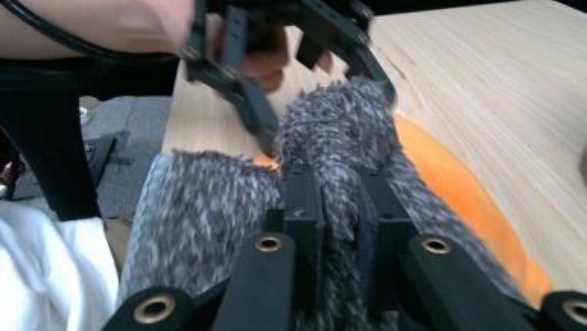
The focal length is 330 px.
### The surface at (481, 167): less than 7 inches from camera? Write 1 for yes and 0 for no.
0

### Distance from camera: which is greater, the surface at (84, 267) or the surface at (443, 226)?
The surface at (84, 267)

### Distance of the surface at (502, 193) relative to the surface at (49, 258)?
14.6 inches

